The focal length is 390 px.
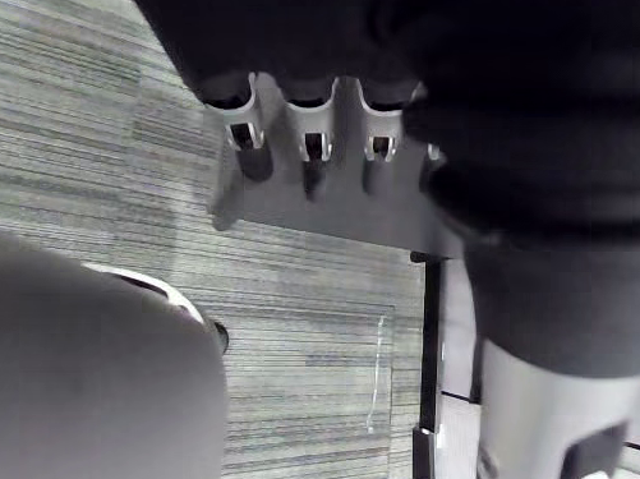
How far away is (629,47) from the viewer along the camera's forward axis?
4.6 centimetres

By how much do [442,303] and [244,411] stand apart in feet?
1.351

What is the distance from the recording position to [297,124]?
0.132 metres

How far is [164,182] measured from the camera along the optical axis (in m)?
0.591

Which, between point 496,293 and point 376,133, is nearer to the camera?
point 496,293

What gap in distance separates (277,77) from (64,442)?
8.3 centimetres

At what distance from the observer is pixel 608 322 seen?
0.077 m

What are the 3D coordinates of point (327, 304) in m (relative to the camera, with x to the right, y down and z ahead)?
(0.015, 0.115, 0.674)

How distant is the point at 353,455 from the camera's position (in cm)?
66.5

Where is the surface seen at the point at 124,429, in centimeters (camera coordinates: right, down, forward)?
(-4.1, 4.1, 8.7)

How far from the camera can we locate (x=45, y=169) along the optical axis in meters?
0.534

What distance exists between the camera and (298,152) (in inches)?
6.70

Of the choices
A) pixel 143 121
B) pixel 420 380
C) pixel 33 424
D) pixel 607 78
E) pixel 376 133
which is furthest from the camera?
pixel 420 380

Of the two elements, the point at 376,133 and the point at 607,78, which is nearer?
the point at 607,78

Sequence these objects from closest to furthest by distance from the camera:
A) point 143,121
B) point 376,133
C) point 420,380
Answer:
point 376,133 < point 143,121 < point 420,380

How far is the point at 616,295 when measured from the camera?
69 millimetres

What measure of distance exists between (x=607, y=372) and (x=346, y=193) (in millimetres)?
127

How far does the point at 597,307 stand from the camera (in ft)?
0.242

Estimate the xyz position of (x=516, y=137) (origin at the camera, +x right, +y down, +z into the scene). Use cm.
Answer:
(3.1, -1.6, 5.8)

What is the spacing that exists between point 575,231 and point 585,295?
17 millimetres

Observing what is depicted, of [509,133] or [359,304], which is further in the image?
[359,304]

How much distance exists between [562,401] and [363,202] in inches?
4.77

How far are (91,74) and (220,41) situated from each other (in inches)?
23.46
